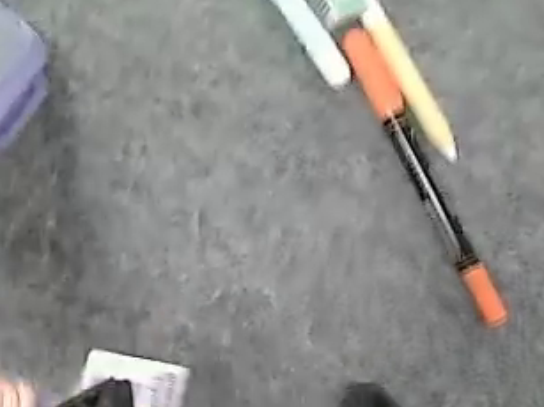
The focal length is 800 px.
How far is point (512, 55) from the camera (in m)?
0.38
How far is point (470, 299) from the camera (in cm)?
34.8
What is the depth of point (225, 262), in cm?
33.5
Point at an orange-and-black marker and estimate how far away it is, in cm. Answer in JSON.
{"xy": [367, 64], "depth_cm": 36.0}
